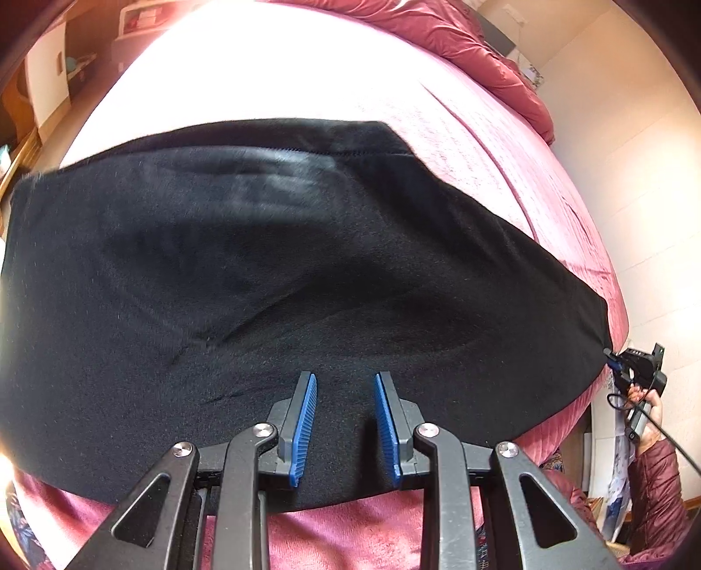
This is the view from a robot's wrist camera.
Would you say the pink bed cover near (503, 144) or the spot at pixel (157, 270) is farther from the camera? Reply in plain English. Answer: For the pink bed cover near (503, 144) versus the spot at pixel (157, 270), the deeper object is the pink bed cover near (503, 144).
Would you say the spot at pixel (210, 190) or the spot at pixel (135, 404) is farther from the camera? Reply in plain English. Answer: For the spot at pixel (210, 190) versus the spot at pixel (135, 404), the deeper object is the spot at pixel (210, 190).
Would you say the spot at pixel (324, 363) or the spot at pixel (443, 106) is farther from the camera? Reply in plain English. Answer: For the spot at pixel (324, 363) versus the spot at pixel (443, 106), the deeper object is the spot at pixel (443, 106).
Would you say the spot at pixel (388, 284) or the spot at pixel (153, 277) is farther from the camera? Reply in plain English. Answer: For the spot at pixel (388, 284) versus the spot at pixel (153, 277), the deeper object is the spot at pixel (388, 284).
